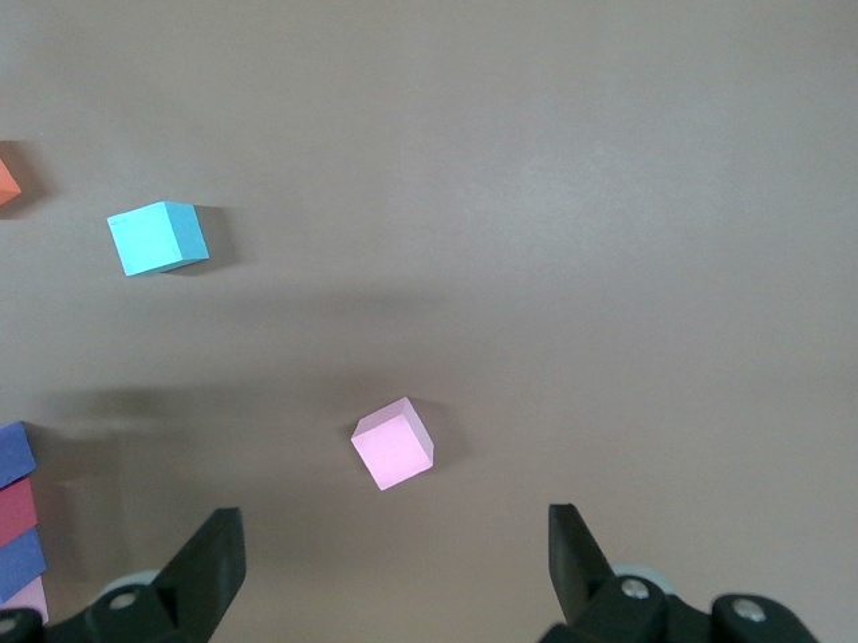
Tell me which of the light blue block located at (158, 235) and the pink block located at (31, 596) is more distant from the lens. The pink block.
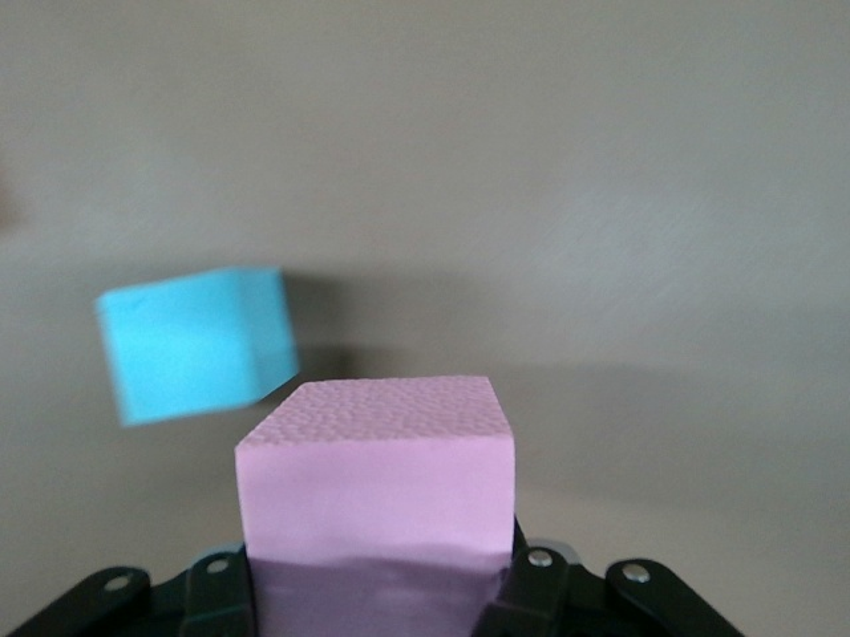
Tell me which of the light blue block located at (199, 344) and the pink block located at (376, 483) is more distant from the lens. The light blue block.
